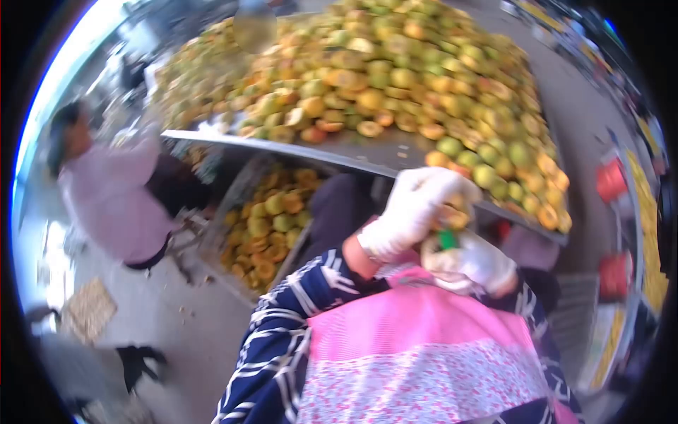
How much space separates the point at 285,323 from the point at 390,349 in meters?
0.147

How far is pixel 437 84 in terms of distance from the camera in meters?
0.449

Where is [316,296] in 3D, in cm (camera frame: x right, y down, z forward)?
(-3.9, 10.0, 28.6)

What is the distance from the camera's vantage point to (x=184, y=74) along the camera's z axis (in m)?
0.701

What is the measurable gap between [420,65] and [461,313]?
0.604 m

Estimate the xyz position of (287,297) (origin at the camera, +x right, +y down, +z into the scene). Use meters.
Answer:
(-0.085, 0.109, 0.302)

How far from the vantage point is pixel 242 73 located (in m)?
0.677

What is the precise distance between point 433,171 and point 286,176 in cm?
64.5

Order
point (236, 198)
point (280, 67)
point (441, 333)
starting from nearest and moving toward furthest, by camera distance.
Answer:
point (441, 333), point (280, 67), point (236, 198)

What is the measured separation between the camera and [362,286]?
290mm

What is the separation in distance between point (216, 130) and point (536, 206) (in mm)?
1111

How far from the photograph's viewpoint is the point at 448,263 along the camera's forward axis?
23.8 centimetres

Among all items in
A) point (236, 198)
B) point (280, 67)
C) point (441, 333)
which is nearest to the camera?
point (441, 333)

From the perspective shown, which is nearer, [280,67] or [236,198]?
[280,67]

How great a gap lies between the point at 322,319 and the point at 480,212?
587 millimetres

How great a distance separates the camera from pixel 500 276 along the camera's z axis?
240 millimetres

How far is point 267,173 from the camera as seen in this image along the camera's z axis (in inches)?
36.57

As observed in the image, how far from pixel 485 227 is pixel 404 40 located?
0.619 m

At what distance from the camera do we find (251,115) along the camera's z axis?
23.65 inches

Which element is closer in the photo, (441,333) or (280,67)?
(441,333)

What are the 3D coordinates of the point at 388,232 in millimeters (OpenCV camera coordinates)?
(56, 10, 272)

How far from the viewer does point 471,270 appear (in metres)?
0.234
